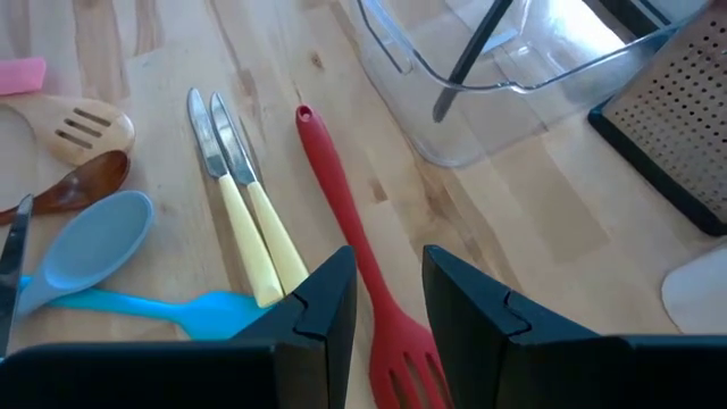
* **lateral and vertical fingertip move to the blue handle at (107, 301):** 19.1 cm left, 10.1 cm down
* **forward gap from fingertips along the gripper's pointing direction to the wooden slotted spatula at (82, 126):** 22.4 cm
* **end effector line-up move for the red spatula at (404, 367):** 1.5 cm right, 11.7 cm down
* **jaw alignment to the wooden slotted spatula at (82, 126):** 25.4 cm left, 0.5 cm up
